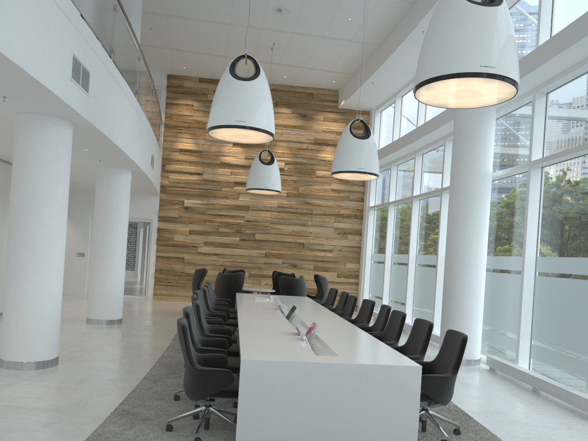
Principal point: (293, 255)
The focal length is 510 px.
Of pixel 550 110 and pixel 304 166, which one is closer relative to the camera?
pixel 550 110

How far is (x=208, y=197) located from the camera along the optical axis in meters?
15.2

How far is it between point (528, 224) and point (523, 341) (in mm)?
1727

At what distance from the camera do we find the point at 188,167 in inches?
595

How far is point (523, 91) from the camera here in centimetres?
771

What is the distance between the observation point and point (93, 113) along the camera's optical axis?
21.4 ft

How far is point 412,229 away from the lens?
12213mm

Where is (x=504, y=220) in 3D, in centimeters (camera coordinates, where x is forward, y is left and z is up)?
(847, -350, 58)

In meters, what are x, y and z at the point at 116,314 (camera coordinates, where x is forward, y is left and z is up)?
(10.05, 3.51, -1.16)

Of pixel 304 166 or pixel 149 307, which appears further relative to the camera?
pixel 304 166

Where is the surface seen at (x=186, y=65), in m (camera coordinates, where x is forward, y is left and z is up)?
(14.21, 2.99, 5.32)

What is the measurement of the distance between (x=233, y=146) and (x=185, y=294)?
4652 millimetres

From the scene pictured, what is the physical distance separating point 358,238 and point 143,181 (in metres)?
6.71

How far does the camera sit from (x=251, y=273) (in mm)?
15296

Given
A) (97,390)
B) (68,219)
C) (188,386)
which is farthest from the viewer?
(68,219)

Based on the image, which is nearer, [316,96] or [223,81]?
[223,81]

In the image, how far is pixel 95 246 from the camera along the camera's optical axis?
392 inches

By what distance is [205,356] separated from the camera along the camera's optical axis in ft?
15.3

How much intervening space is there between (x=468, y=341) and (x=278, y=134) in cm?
936

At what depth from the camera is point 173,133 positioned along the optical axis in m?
15.1

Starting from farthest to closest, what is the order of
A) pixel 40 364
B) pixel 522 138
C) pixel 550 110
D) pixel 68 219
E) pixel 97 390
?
pixel 68 219 → pixel 522 138 → pixel 550 110 → pixel 40 364 → pixel 97 390

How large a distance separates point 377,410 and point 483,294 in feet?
15.8

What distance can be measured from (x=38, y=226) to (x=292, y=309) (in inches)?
141
